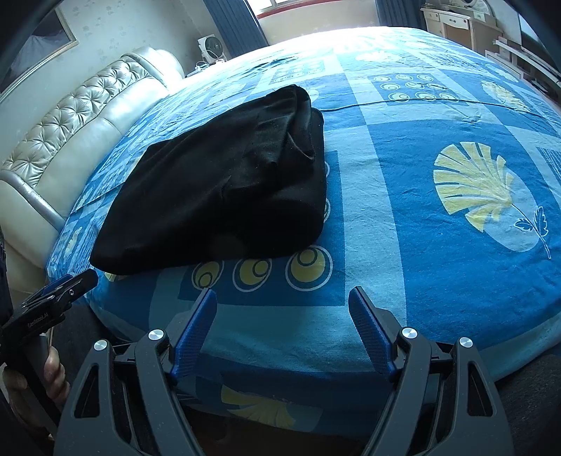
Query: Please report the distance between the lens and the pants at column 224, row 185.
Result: about 0.155 metres
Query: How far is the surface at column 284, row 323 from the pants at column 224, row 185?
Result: about 0.110 metres
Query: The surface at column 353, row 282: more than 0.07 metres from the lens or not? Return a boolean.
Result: true
